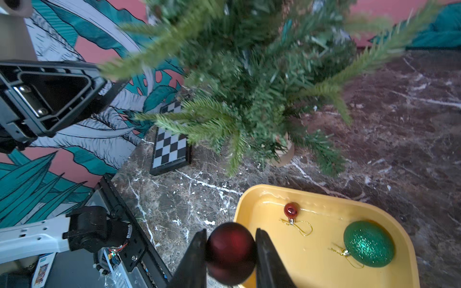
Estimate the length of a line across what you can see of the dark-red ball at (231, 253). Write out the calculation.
True size ≈ 2.4 cm
Opposite edges: (206, 253), (256, 253)
Size in the image = 256 - 206 = 50 px
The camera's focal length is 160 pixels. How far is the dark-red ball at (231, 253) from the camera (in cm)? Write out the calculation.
Depth = focal length × true size / size in the image = 160 × 2.4 / 50 = 7.7 cm
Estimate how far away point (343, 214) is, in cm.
27.8
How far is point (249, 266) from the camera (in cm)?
7.5
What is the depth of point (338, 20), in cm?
13.3
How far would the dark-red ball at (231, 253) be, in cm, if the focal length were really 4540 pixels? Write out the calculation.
Depth = focal length × true size / size in the image = 4540 × 2.4 / 50 = 217.9 cm
